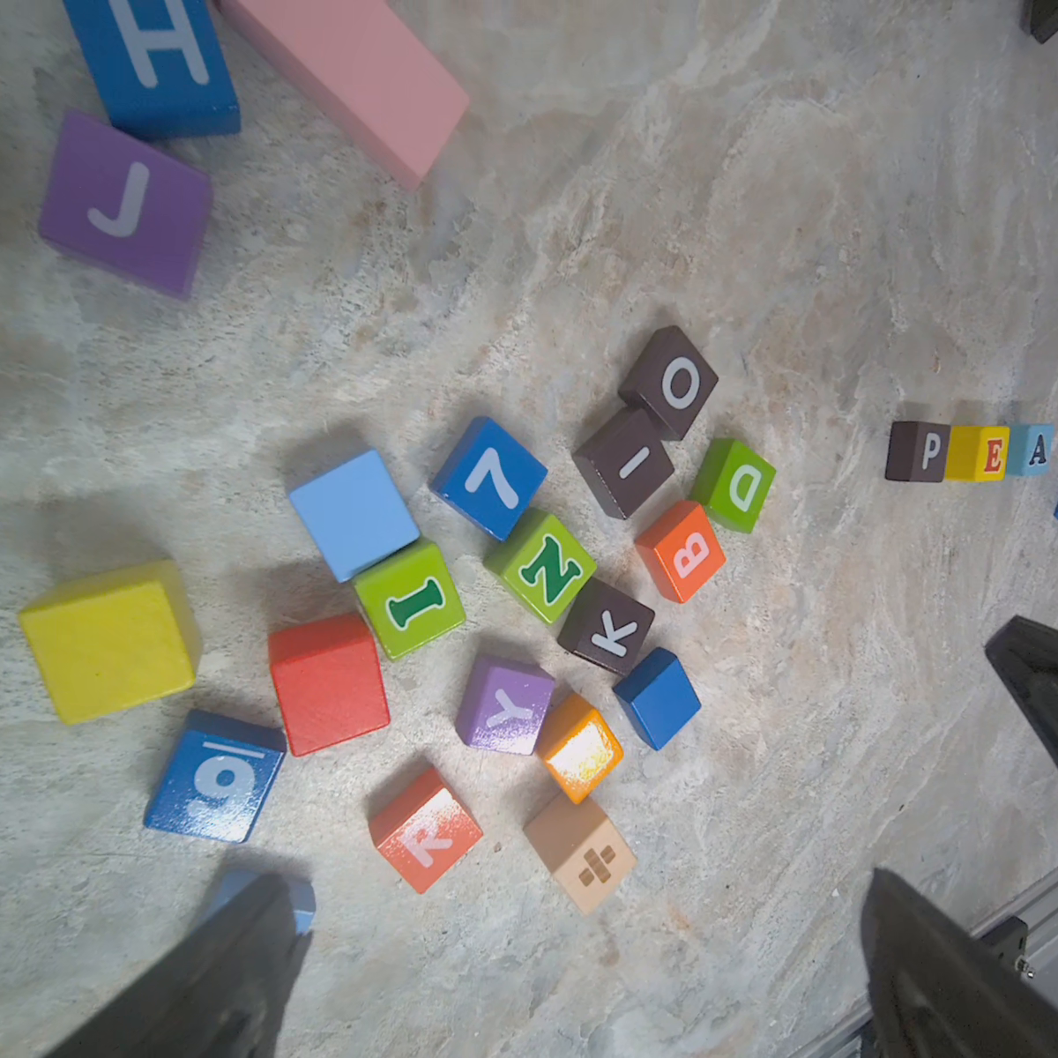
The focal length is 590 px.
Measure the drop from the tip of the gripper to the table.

I'd estimate 13.3 centimetres.

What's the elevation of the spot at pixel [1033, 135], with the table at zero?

Its height is 0.0 centimetres.

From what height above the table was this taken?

The camera is at 20.5 centimetres.

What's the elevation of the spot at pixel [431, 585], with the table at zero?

It's 1.9 centimetres up.

